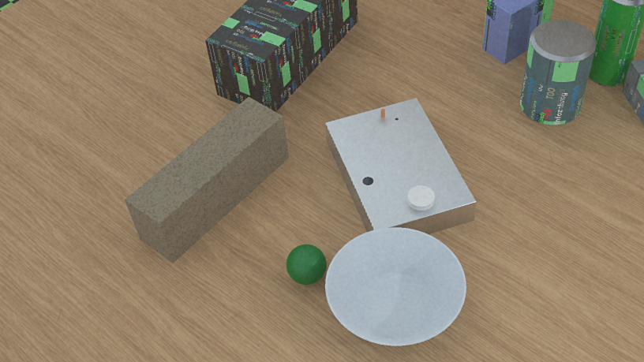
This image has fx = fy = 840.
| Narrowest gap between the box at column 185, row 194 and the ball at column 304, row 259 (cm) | 10.7 |
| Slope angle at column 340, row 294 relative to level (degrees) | 55 |
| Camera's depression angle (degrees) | 50 |
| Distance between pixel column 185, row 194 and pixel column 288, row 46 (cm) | 24.7 |
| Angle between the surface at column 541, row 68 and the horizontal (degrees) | 90 |
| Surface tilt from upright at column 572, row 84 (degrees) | 0 |
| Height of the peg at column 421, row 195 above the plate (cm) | 0.7 |
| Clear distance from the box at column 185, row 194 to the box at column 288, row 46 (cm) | 3.9 |
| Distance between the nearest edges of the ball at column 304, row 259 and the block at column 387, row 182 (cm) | 5.8 |
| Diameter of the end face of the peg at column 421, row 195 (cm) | 2.9 |
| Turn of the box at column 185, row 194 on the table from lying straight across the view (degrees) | 50 |
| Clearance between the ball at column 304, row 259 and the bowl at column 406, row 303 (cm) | 1.7 |
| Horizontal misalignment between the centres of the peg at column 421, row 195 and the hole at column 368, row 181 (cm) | 6.4 |
